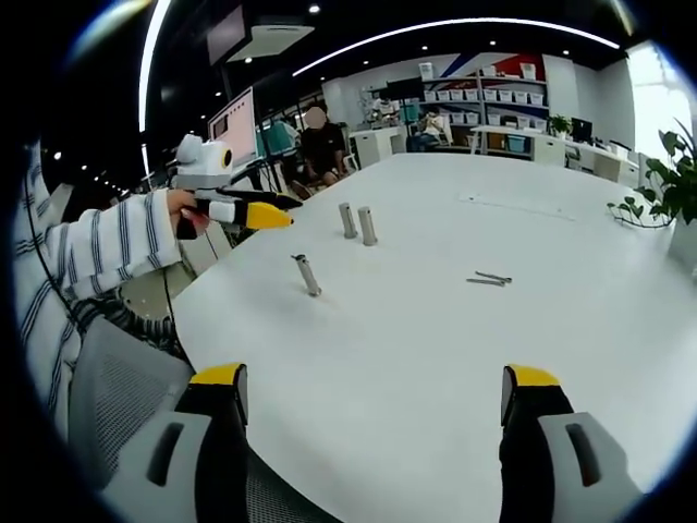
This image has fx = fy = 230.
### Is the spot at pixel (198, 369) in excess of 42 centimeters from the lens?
no

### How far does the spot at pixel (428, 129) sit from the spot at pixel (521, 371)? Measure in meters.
4.57 meters

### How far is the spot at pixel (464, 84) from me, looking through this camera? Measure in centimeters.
341 centimeters

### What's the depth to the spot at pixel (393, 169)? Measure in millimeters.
813 millimeters

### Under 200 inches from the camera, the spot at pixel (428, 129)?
yes

